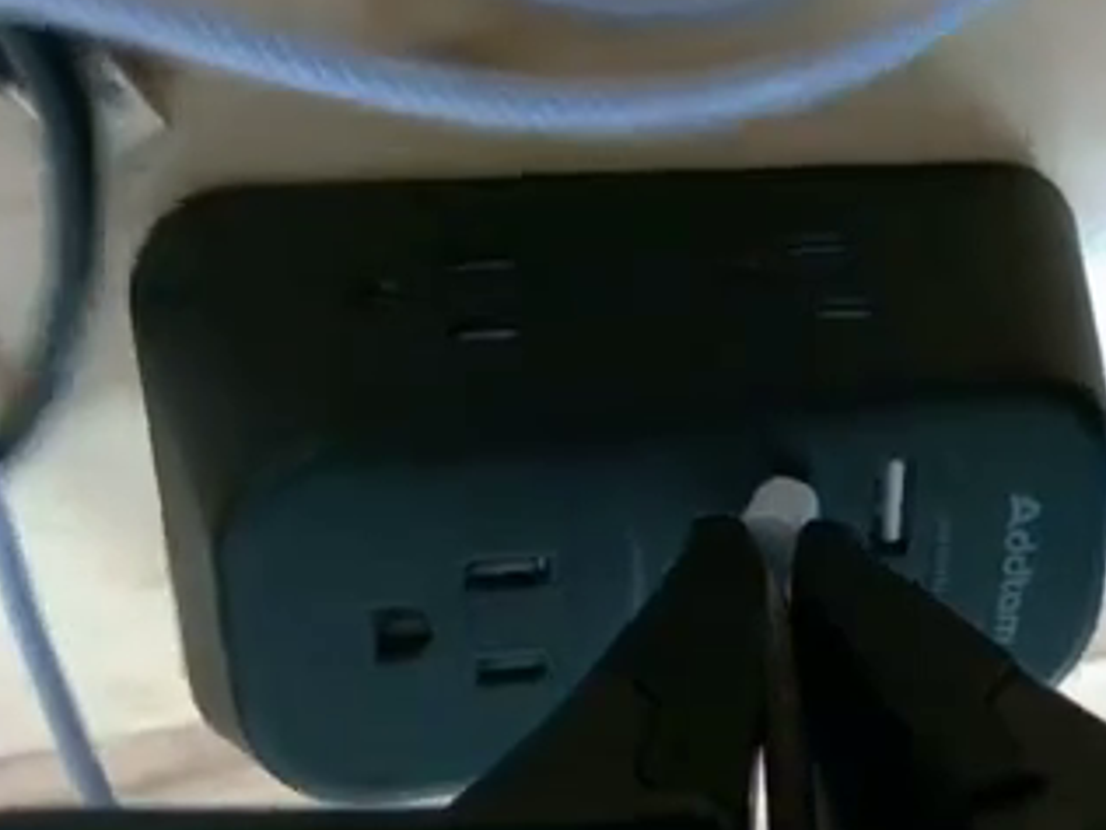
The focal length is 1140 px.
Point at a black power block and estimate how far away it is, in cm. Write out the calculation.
Pixel: (491, 372)
Edge pixels: (167, 517), (1097, 373)
Size in the image = √((1097 - 167)² + (517 - 373)²) = 941 px
Physical size ≈ 11.8 cm
Distance from the camera = focal length × physical size / size in the image = 1140 × 11.8 / 941 = 14.3 cm
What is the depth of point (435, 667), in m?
0.14
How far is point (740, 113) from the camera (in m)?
0.16
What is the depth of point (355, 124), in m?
0.15
